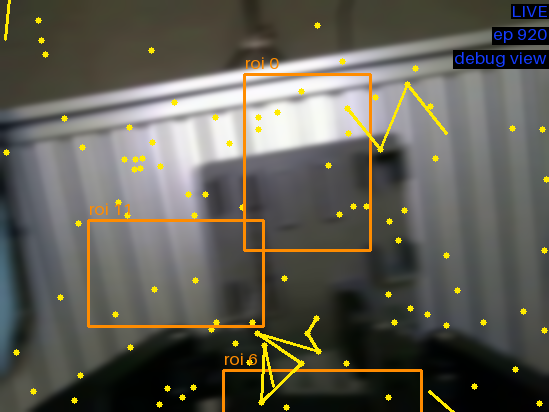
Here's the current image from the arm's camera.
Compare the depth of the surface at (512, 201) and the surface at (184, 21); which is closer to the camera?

The surface at (512, 201)

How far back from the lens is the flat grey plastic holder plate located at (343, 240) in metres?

0.349m

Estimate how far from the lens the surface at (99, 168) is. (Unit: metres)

0.344m

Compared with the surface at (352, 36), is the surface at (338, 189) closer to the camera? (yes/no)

Yes

